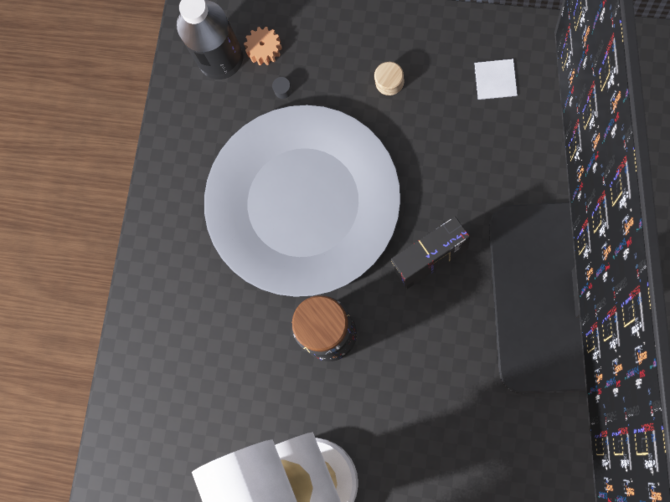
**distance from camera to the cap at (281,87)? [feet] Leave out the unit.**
4.0

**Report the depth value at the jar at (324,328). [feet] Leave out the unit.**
3.5

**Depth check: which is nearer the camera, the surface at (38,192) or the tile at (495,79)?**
tile at (495,79)

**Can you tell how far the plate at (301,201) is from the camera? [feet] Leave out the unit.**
3.9

